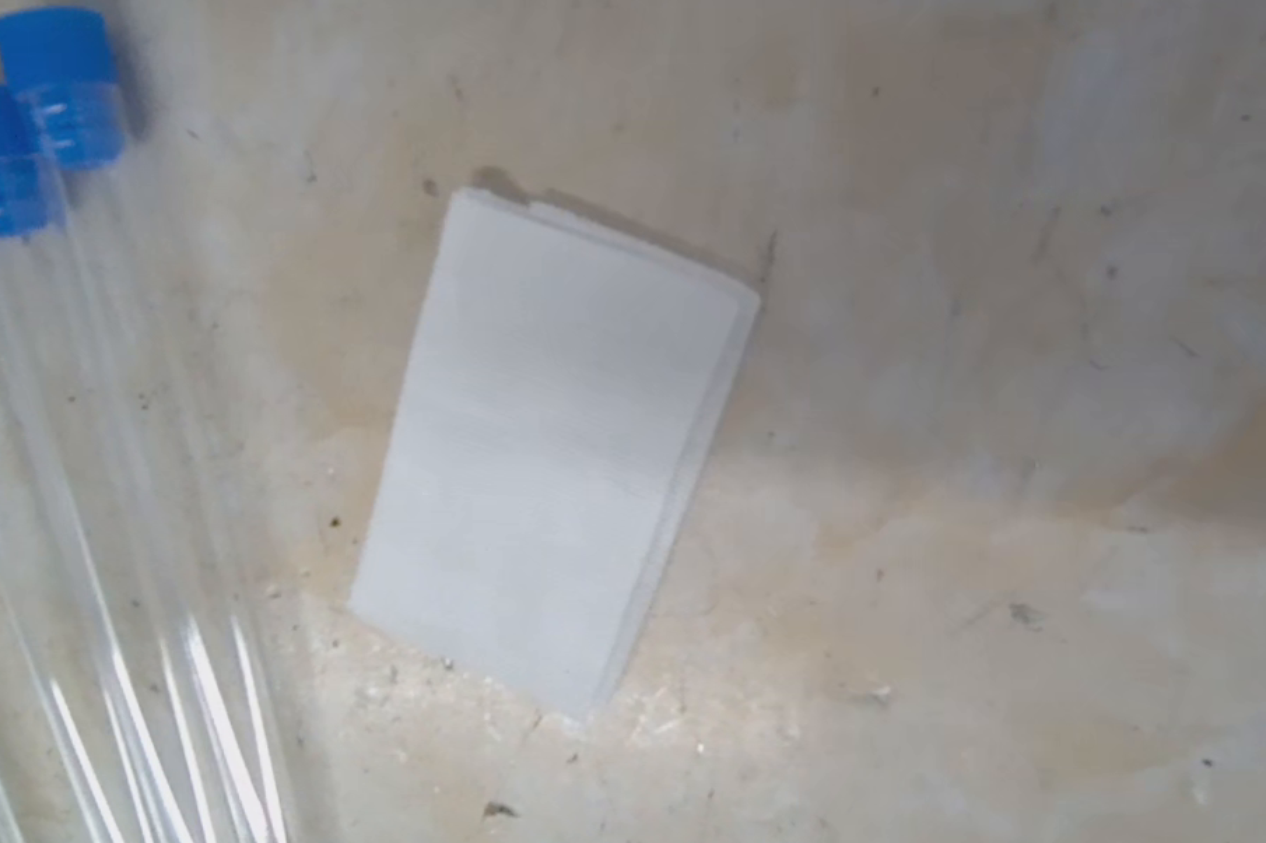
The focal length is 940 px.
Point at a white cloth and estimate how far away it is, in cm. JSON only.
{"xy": [579, 339], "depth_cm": 15.1}
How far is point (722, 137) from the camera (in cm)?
14.1
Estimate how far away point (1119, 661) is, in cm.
14.9
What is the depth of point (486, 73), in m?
0.14
